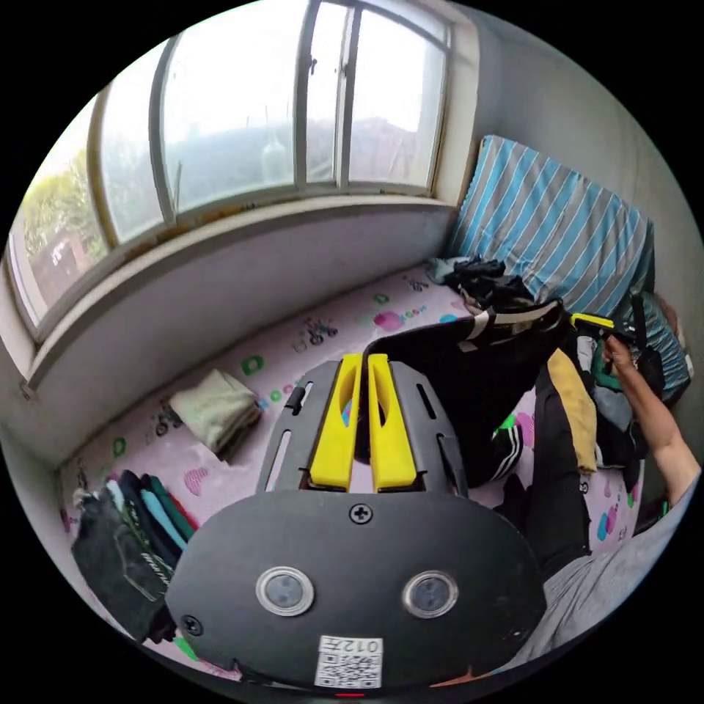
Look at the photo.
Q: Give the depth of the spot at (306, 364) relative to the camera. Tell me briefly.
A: The depth is 87.3 centimeters.
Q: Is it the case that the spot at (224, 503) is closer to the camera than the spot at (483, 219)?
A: yes
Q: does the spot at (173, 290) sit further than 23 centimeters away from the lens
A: yes
